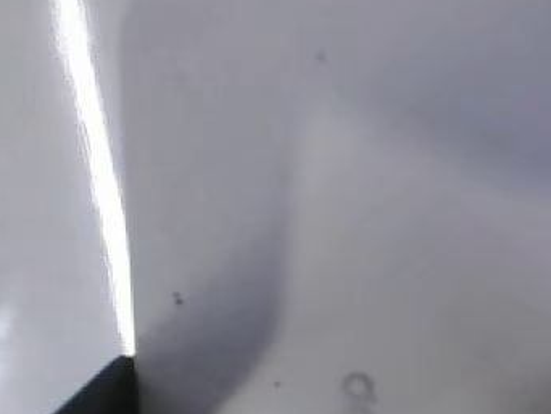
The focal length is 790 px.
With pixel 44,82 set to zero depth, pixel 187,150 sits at -11.7 centimeters.
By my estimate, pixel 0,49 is 22.2 centimeters from the camera.
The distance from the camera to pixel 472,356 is 11.0 centimeters.
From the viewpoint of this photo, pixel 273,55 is 10.4 centimeters away.
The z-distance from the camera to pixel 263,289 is 10.8 centimeters.
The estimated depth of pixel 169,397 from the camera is 11.3 centimeters.
